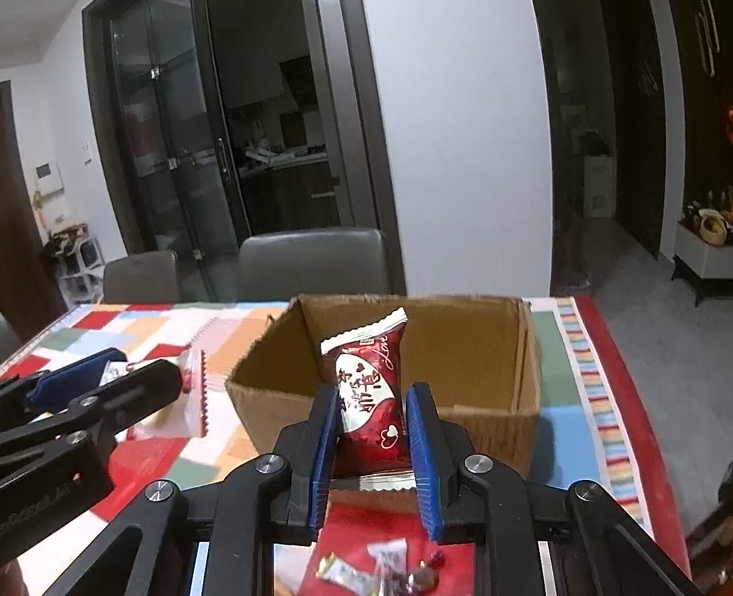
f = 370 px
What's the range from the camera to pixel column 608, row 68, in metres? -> Somewhere near 2.274 m.
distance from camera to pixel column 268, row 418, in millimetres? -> 267 mm from the camera.
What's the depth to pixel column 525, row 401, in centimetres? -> About 26.5 cm.
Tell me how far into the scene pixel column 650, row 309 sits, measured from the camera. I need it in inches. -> Maybe 63.2 in.
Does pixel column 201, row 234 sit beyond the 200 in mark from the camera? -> no
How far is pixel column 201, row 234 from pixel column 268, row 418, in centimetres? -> Somewhere around 175.7 cm.
